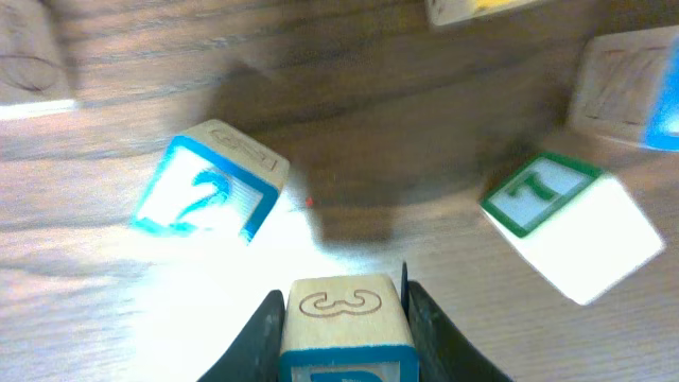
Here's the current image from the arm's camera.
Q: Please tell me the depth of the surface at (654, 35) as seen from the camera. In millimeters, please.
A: The estimated depth of the surface at (654, 35) from the camera is 89 millimeters.
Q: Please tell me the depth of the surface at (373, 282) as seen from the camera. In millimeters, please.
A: The estimated depth of the surface at (373, 282) from the camera is 93 millimeters.
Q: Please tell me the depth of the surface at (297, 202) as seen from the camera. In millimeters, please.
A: The estimated depth of the surface at (297, 202) from the camera is 123 millimeters.
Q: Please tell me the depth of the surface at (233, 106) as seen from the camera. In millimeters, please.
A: The estimated depth of the surface at (233, 106) from the camera is 111 millimeters.
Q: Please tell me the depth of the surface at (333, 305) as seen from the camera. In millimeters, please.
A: The estimated depth of the surface at (333, 305) from the camera is 85 millimeters.
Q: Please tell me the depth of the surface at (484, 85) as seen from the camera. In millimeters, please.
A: The estimated depth of the surface at (484, 85) from the camera is 113 millimeters.
